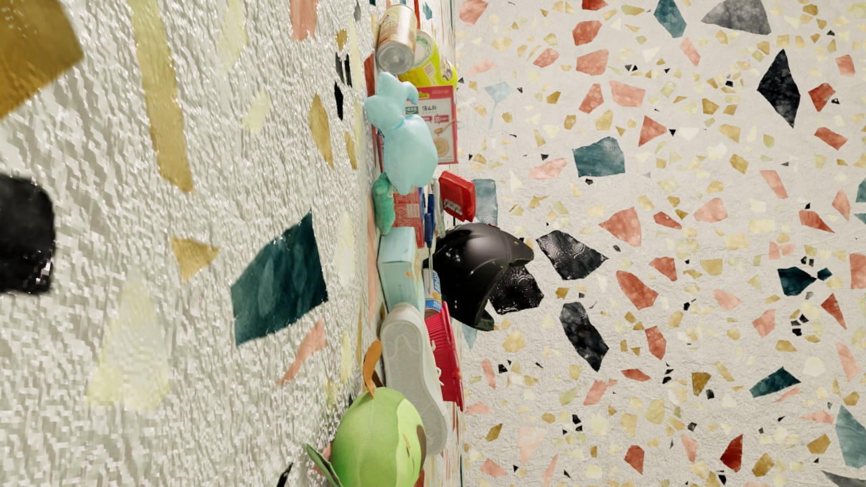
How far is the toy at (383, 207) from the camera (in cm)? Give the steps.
Endpoints: (381, 173), (386, 234)
Physical span ~ 8.8 cm
Span in pixels = sqrt((386 - 381)**2 + (234 - 173)**2) = 61 px
Focal length ~ 620 px
Distance = focal length * physical span / span in pixels = 620 * 8.8 / 61 = 89.4 cm
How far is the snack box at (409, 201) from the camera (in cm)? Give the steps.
Endpoints: (377, 134), (422, 248)
Physical span ~ 19.4 cm
Span in pixels = sqrt((422 - 377)**2 + (248 - 134)**2) = 123 px
Distance = focal length * physical span / span in pixels = 620 * 19.4 / 123 = 97.8 cm
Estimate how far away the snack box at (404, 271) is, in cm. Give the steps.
Endpoints: (409, 227), (421, 316)
Physical span ~ 13.9 cm
Span in pixels = sqrt((421 - 409)**2 + (316 - 227)**2) = 90 px
Distance = focal length * physical span / span in pixels = 620 * 13.9 / 90 = 95.8 cm
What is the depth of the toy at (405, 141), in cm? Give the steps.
Endpoints: (381, 72), (419, 187)
Physical span ~ 17.0 cm
Span in pixels = sqrt((419 - 381)**2 + (187 - 72)**2) = 121 px
Distance = focal length * physical span / span in pixels = 620 * 17.0 / 121 = 87.1 cm
